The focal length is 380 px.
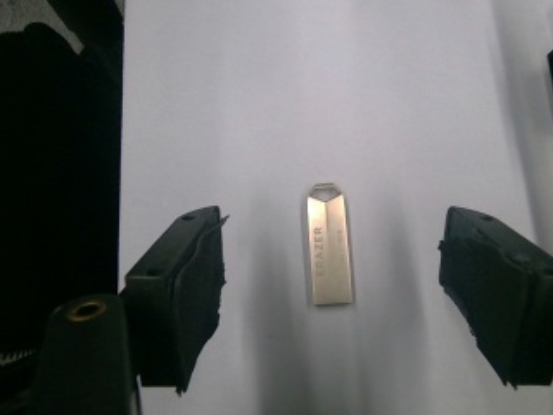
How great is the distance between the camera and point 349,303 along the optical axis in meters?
0.116

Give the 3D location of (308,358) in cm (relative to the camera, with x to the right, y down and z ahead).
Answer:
(1.0, 4.6, 11.5)

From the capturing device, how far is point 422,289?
0.374 feet

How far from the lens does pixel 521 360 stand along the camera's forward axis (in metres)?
0.060

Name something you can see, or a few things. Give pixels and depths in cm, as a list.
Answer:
- small metal USB stick [330,244]: 11.9 cm

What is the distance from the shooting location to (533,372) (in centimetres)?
6.1

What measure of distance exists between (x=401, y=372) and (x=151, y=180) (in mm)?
102

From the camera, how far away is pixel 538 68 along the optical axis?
0.122 m

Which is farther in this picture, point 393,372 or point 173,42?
point 173,42

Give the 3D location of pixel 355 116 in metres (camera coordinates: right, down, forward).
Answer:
(0.027, -0.031, 0.127)

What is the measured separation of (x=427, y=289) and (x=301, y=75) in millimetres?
84

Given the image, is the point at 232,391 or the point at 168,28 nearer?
the point at 232,391

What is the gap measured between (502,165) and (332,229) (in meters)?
0.060

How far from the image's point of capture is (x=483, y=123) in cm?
12.1

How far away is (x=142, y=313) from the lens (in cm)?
7.2

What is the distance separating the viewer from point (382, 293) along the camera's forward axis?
11.5cm
